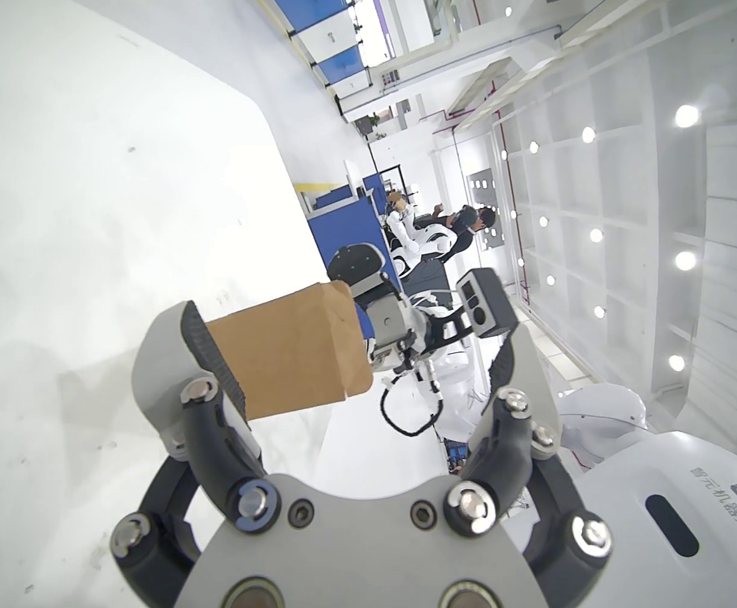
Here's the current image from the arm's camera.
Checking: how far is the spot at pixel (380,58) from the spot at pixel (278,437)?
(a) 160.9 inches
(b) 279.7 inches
b
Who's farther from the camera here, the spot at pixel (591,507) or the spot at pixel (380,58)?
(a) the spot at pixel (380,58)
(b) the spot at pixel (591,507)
a
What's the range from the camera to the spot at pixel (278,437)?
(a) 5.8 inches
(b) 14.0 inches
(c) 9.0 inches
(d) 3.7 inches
b
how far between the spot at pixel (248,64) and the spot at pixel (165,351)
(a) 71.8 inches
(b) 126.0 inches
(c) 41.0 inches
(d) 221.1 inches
b
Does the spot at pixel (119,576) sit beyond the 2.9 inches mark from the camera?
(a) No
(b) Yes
b
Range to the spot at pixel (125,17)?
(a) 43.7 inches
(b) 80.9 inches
a
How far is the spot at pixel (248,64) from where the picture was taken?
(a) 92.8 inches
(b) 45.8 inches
a
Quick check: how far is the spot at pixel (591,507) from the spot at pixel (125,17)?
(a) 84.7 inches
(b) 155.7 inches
a
